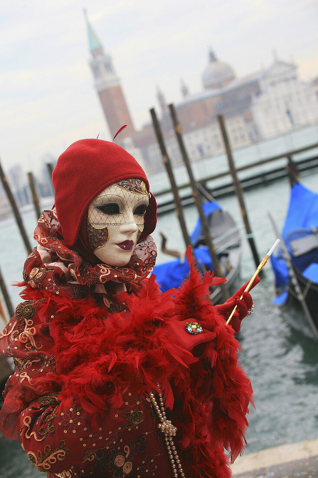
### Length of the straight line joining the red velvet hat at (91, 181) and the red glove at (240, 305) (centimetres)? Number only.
53.9

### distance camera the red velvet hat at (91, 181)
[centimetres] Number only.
184.9

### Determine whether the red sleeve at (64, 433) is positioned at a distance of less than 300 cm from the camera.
yes

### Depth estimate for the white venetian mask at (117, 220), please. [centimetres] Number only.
190.6

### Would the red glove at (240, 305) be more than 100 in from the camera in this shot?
no

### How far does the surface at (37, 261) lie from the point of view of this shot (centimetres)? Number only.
190.0

